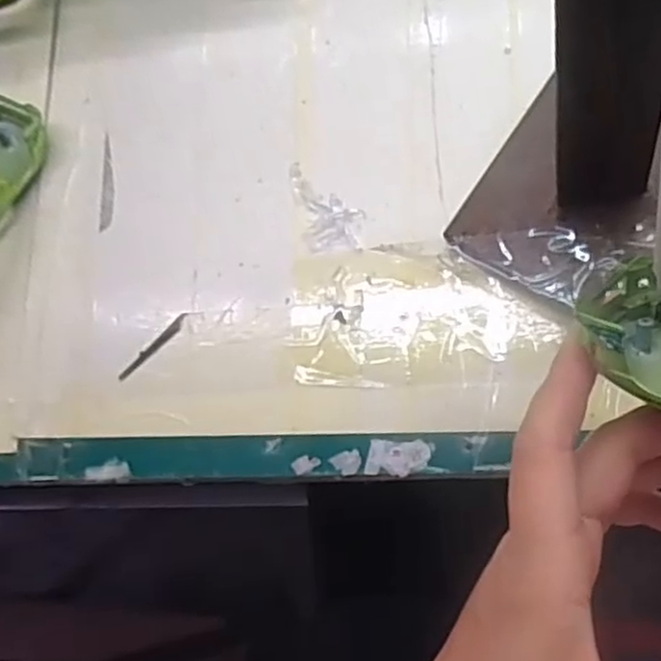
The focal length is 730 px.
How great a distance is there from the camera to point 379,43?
35.9 centimetres

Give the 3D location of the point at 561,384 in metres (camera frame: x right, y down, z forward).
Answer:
(0.061, 0.014, 0.185)

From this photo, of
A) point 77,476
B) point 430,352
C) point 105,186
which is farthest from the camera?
point 105,186

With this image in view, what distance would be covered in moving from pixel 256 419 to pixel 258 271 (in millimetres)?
67

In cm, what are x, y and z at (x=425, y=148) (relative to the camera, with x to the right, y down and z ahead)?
(4.6, -8.1, 33.9)

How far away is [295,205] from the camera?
13.72 inches

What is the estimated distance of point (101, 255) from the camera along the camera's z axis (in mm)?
371

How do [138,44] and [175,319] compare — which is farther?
[138,44]

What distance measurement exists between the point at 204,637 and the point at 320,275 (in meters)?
0.69

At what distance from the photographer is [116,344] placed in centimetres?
35.8

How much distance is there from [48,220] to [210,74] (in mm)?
103

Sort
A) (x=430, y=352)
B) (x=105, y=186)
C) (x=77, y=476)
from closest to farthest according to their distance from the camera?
(x=430, y=352)
(x=77, y=476)
(x=105, y=186)

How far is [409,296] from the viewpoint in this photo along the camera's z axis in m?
0.32

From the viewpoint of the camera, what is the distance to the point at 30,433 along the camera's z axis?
14.21 inches

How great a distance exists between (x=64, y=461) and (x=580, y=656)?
0.26 meters

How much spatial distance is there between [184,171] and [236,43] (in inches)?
2.67

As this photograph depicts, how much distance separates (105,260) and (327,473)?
0.14 m

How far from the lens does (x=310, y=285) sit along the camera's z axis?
0.34 m

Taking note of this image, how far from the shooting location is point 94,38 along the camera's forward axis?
408 mm

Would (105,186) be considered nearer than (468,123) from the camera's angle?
No

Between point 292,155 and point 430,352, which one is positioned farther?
point 292,155

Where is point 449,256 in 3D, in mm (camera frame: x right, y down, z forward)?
(54, -32, 320)

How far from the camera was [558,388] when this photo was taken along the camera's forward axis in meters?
0.18
